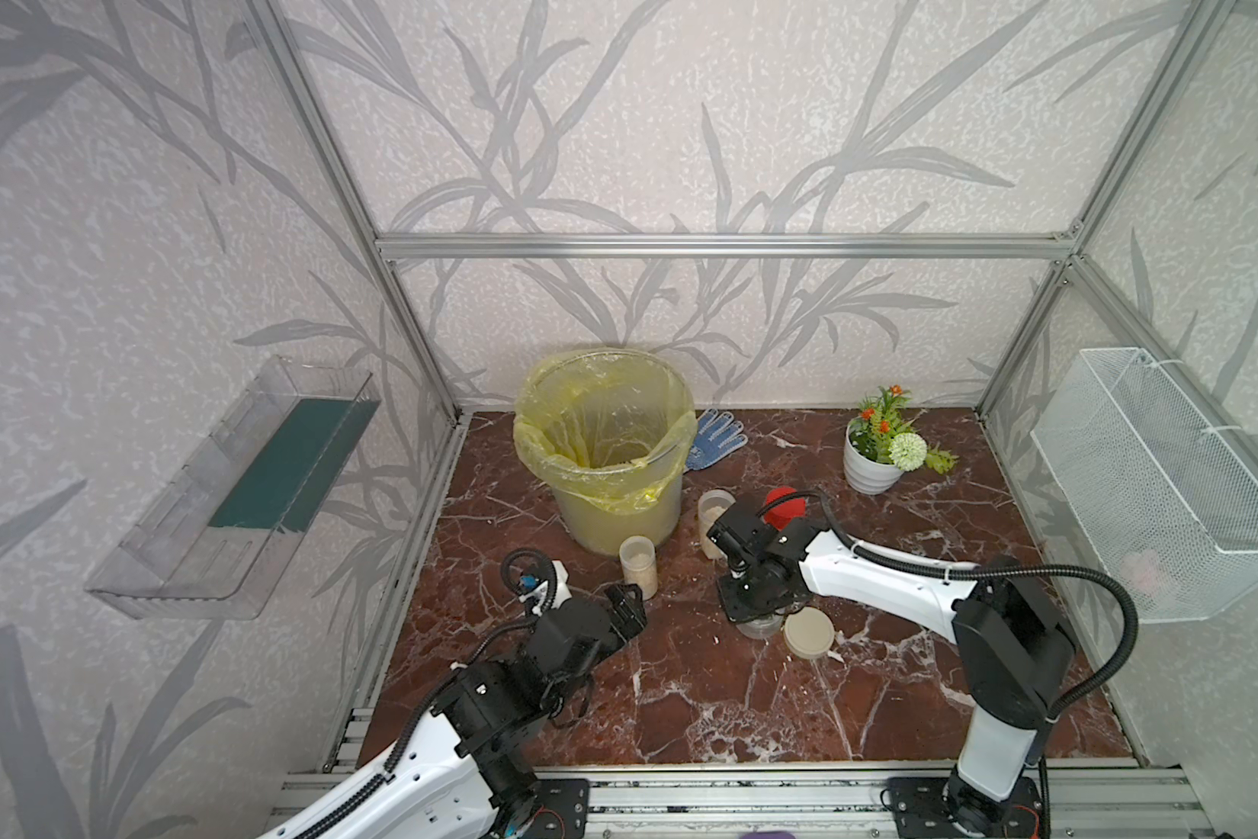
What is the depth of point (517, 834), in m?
0.723
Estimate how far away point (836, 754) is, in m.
0.800
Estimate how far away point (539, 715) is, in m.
0.549
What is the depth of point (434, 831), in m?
0.577
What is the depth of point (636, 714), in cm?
83.4
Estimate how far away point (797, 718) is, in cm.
83.3
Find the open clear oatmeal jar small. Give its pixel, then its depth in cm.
(639, 551), 88.3 cm
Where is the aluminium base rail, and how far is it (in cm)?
(530, 807), 66.9 cm
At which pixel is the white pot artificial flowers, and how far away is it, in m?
(879, 442), 0.983 m
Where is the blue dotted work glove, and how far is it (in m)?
(719, 435), 1.185 m
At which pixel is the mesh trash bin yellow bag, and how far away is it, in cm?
(611, 435), 103.5 cm
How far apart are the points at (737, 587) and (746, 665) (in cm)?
17.1
